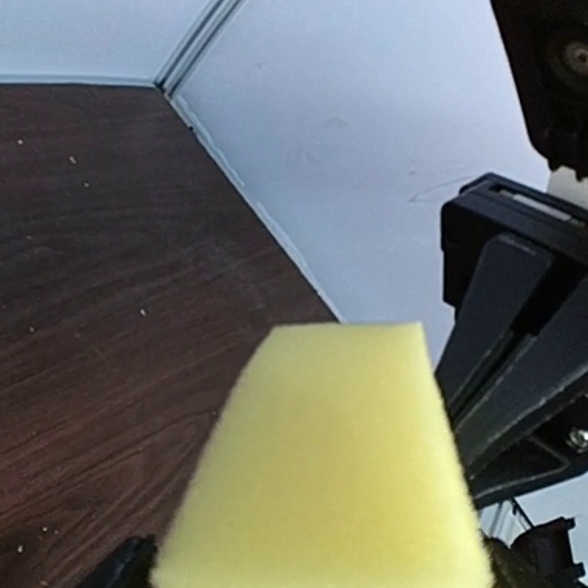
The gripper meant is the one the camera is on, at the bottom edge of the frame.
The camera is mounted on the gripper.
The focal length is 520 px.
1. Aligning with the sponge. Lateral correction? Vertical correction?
Shift it 0 inches right and 2 inches up.
